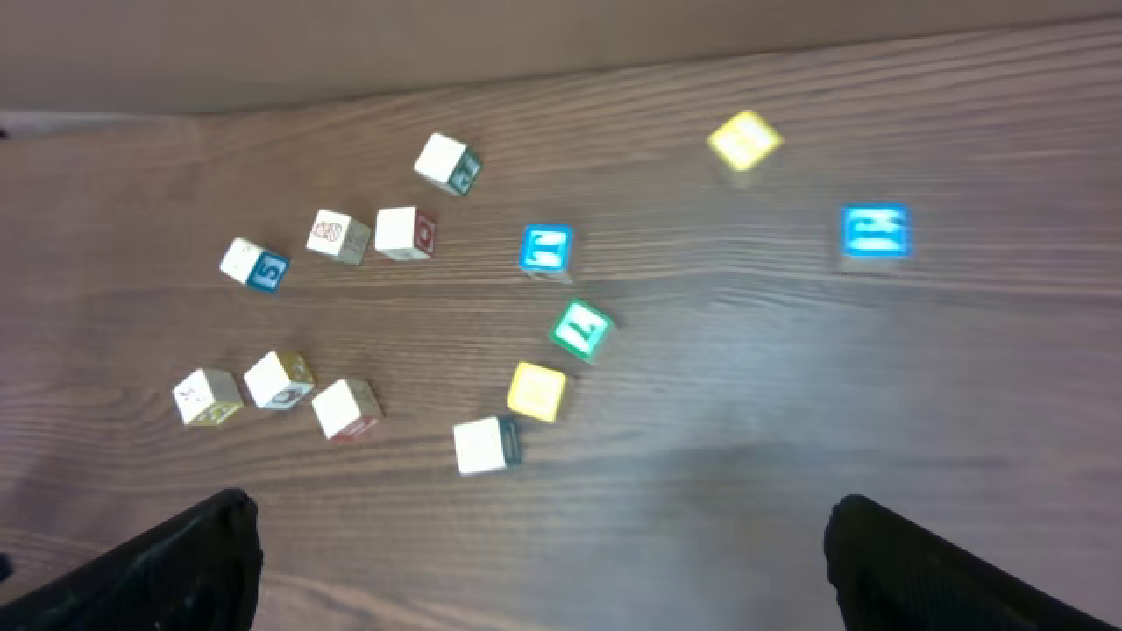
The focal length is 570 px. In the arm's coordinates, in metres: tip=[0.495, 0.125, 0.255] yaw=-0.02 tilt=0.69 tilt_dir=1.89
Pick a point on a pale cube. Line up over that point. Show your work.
Pale cube: at (207, 397)
Going straight down, the gripper lands at: (673, 462)
Offset right in the picture ≈ -0.334 m
Offset up in the picture ≈ 0.041 m
Picture right, in the arm's axes = (cos(yaw), sin(yaw)) = (cos(-0.02), sin(-0.02)) = (1.000, -0.020)
Picture up, in the arm's axes = (-sin(yaw), cos(yaw)) = (0.020, 1.000)
Move = offset right * picture right + offset up * picture up = -0.334 * (1.000, -0.020) + 0.041 * (0.020, 1.000) = (-0.333, 0.048) m
New position = tip + move = (0.495, 0.125) + (-0.333, 0.048) = (0.162, 0.173) m
Length of the move = sqrt((-0.333)^2 + 0.048^2) = 0.336 m
Already lined up (within 0.02 m)? 0.336 >= 0.02, so no
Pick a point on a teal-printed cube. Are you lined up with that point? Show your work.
Teal-printed cube: at (582, 326)
Going straight down, the gripper lands at: (673, 462)
Offset right in the picture ≈ -0.050 m
Offset up in the picture ≈ 0.080 m
Picture right, in the arm's axes = (cos(yaw), sin(yaw)) = (cos(-0.02), sin(-0.02)) = (1.000, -0.020)
Picture up, in the arm's axes = (-sin(yaw), cos(yaw)) = (0.020, 1.000)
Move = offset right * picture right + offset up * picture up = -0.050 * (1.000, -0.020) + 0.080 * (0.020, 1.000) = (-0.048, 0.081) m
New position = tip + move = (0.495, 0.125) + (-0.048, 0.081) = (0.447, 0.206) m
Length of the move = sqrt((-0.048)^2 + 0.081^2) = 0.094 m
Lined up (within 0.02 m)? 0.094 >= 0.02, so no
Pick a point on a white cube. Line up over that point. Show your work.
White cube: at (347, 411)
Going straight down, the gripper lands at: (673, 462)
Offset right in the picture ≈ -0.211 m
Offset up in the picture ≈ 0.031 m
Picture right, in the arm's axes = (cos(yaw), sin(yaw)) = (cos(-0.02), sin(-0.02)) = (1.000, -0.020)
Picture up, in the arm's axes = (-sin(yaw), cos(yaw)) = (0.020, 1.000)
Move = offset right * picture right + offset up * picture up = -0.211 * (1.000, -0.020) + 0.031 * (0.020, 1.000) = (-0.210, 0.035) m
New position = tip + move = (0.495, 0.125) + (-0.210, 0.035) = (0.285, 0.160) m
Length of the move = sqrt((-0.210)^2 + 0.035^2) = 0.213 m
Already lined up (within 0.02 m)? 0.213 >= 0.02, so no
